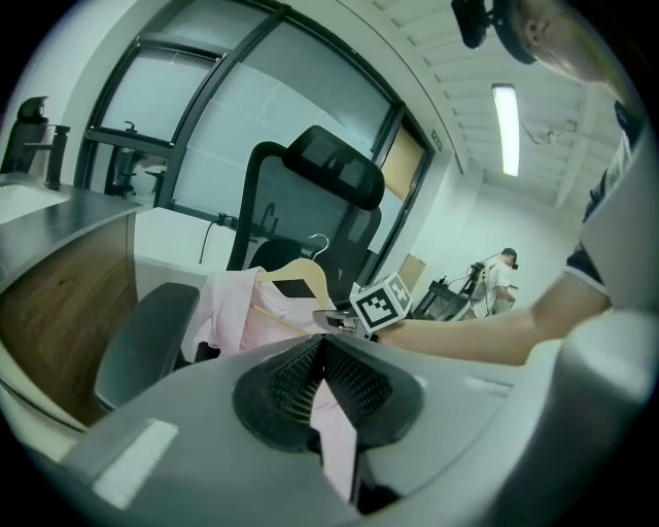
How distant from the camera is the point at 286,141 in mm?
1061

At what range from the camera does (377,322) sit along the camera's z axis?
23.8 cm

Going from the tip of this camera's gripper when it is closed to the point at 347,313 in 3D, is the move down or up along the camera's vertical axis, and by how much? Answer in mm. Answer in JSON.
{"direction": "down", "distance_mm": 45}

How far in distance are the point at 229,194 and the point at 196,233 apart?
39.9cm

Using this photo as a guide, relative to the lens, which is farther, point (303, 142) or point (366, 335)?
point (303, 142)

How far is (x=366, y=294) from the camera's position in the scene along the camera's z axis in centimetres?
24.5

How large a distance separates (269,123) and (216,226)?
0.917 meters

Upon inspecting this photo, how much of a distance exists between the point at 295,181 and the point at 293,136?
103.3 cm

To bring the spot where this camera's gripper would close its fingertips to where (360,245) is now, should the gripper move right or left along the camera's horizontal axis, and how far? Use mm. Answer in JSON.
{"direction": "right", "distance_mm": 130}

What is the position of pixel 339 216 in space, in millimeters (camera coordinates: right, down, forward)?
(49, -166, 535)

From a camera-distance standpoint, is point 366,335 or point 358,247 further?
point 358,247

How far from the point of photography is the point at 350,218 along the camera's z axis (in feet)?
1.808

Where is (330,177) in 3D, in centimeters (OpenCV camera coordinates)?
(1.5, -28.1, 46.7)

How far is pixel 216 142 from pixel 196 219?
0.602m

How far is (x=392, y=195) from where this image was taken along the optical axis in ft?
6.046

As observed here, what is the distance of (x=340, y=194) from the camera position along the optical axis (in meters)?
0.508

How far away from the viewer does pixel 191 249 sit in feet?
3.088

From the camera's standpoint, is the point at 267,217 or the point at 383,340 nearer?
the point at 383,340

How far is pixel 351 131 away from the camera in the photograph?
4.133ft

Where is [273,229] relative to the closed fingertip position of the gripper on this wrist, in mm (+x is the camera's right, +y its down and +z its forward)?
(-162, -155, 330)

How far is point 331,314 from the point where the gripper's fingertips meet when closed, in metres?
0.201

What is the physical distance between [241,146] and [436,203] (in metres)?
2.318

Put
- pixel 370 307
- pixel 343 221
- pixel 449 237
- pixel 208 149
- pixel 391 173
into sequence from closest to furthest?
pixel 370 307 → pixel 343 221 → pixel 208 149 → pixel 391 173 → pixel 449 237

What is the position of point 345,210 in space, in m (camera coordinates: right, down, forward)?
(0.072, -0.190, 0.537)

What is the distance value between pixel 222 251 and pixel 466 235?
325.5 cm

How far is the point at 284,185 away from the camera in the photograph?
43.0 centimetres

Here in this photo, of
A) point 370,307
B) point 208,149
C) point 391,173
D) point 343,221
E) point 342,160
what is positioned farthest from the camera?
point 391,173
